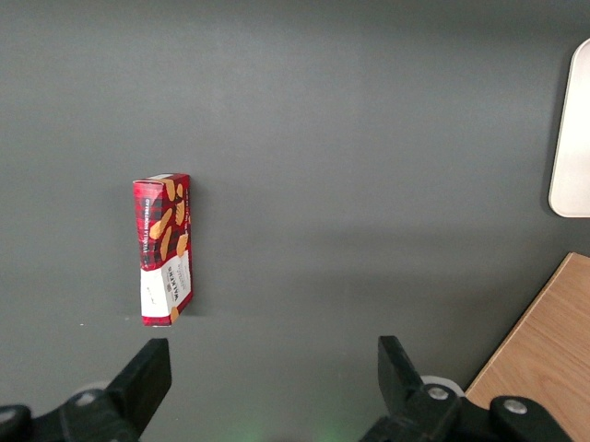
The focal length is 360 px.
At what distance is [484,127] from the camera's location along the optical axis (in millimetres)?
521

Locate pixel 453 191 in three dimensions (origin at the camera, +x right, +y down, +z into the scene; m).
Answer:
(0.236, -0.052, 0.542)

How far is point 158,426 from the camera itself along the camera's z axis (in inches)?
26.28

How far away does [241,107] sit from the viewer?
19.97 inches

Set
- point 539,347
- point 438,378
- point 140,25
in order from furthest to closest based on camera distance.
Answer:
point 438,378 > point 539,347 > point 140,25

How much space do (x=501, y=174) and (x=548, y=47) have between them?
0.595 ft

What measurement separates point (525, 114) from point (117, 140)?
59.4 cm

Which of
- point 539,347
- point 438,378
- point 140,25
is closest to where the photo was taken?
point 140,25

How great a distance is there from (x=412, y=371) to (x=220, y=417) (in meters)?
0.627

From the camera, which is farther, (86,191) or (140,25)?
(86,191)

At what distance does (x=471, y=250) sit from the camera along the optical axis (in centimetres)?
56.5

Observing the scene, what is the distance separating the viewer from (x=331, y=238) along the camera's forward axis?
55.7 cm

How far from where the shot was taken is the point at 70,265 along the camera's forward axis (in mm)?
556

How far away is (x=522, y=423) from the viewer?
8.6 cm

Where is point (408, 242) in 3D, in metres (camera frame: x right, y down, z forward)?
(0.174, 0.026, 0.560)

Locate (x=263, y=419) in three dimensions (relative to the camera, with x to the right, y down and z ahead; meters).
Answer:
(-0.062, 0.347, 0.638)

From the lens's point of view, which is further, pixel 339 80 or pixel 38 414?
pixel 38 414

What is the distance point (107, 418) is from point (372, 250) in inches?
19.81

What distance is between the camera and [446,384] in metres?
0.627

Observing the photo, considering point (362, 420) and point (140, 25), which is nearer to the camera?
point (140, 25)

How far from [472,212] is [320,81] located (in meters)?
0.304

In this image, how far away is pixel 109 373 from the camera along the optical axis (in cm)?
65.8

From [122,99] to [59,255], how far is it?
0.260m
